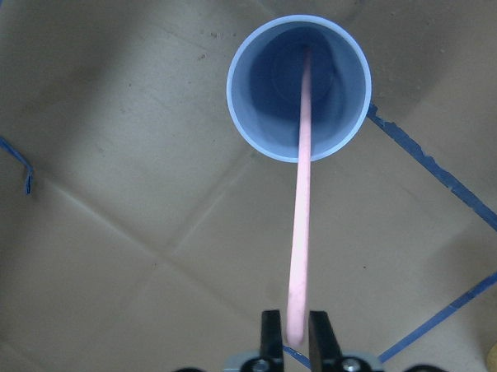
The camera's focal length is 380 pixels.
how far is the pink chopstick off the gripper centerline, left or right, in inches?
Right 0.2in.
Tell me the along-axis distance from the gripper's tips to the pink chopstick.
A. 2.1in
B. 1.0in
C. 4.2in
B
